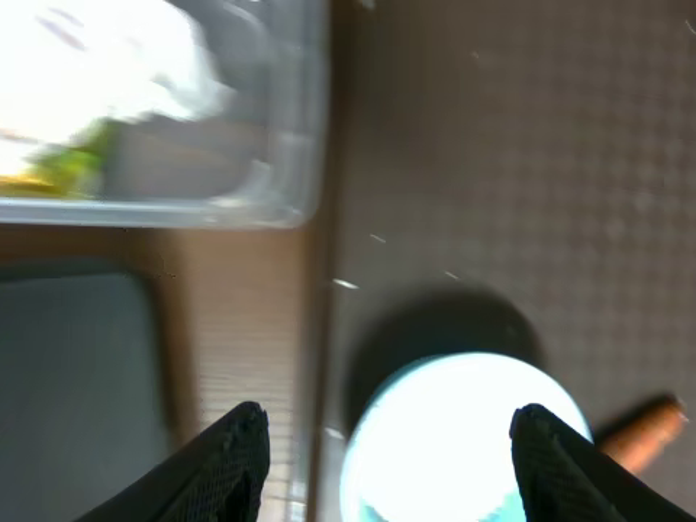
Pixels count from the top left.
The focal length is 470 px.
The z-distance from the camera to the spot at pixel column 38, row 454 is 0.24 meters.
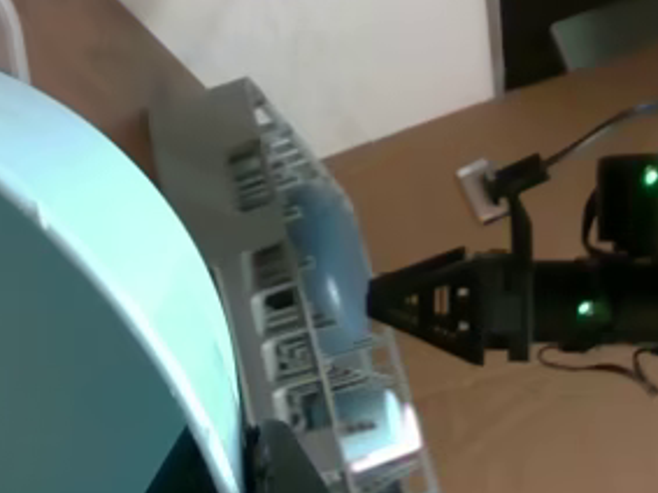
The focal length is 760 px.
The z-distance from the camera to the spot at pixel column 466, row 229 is 1.20 meters.
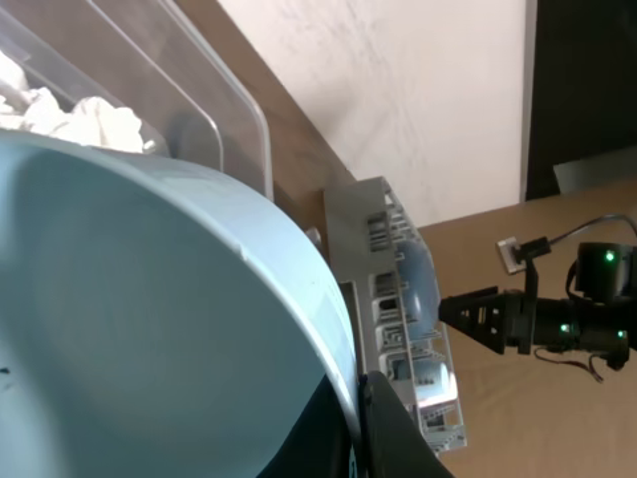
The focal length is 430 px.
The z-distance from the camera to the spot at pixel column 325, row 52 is 0.60 meters.
